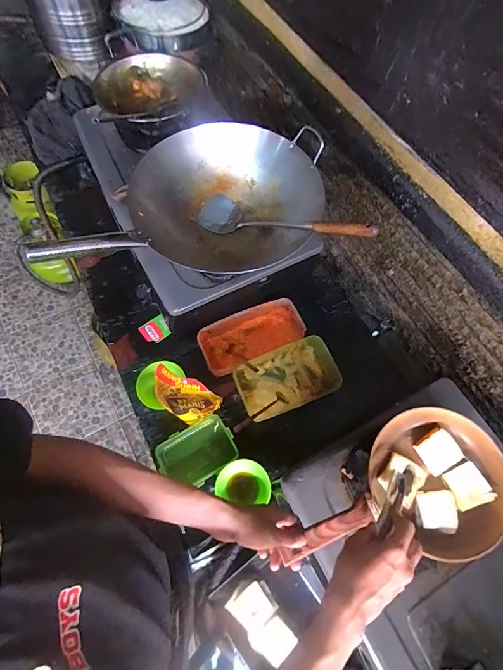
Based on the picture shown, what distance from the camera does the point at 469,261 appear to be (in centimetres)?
64.6

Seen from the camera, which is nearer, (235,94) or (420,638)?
(420,638)

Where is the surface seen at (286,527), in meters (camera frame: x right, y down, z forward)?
(0.050, 0.282, 0.516)

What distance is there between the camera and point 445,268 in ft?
2.322

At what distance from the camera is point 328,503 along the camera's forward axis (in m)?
0.629

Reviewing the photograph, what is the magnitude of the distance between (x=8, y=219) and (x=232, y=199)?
5.246 feet

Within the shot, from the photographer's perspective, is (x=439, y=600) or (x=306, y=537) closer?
(x=306, y=537)

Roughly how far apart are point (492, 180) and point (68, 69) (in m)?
1.287

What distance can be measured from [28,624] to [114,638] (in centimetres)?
9.8

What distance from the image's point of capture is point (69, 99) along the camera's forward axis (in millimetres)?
1062

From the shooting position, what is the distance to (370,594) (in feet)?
1.329

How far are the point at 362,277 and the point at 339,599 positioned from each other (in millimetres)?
768

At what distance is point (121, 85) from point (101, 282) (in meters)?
0.523

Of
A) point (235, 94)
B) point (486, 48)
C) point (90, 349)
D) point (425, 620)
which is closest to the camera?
point (486, 48)

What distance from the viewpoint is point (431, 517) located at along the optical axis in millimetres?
569

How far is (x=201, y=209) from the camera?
2.663 feet

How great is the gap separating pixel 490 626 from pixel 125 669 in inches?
23.76

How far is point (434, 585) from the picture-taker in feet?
1.892

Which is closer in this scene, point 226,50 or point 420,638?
point 420,638

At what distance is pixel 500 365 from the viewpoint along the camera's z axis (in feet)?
2.284

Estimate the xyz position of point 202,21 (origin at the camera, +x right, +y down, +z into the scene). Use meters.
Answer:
(-0.140, -0.896, 1.010)

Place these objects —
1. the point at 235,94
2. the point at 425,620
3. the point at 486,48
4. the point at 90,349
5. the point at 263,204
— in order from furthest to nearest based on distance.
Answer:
the point at 90,349 > the point at 235,94 > the point at 263,204 > the point at 425,620 > the point at 486,48

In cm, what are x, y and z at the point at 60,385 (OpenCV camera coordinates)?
(-80.5, 21.2, 148.8)
